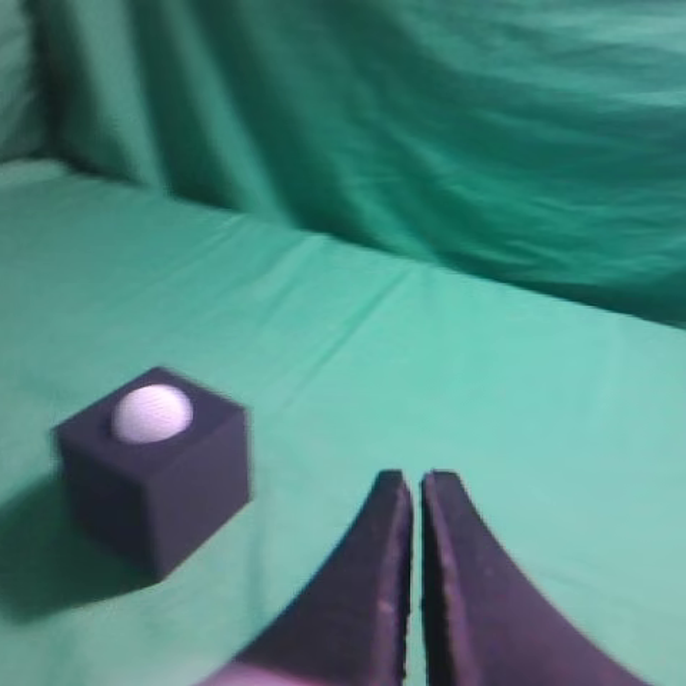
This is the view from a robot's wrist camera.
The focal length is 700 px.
Query: The cube less wide than 270 mm? Reply YES or NO.
Result: YES.
Query: Please tell me the depth of the ball as seen from the camera.
Result: 413 mm from the camera.
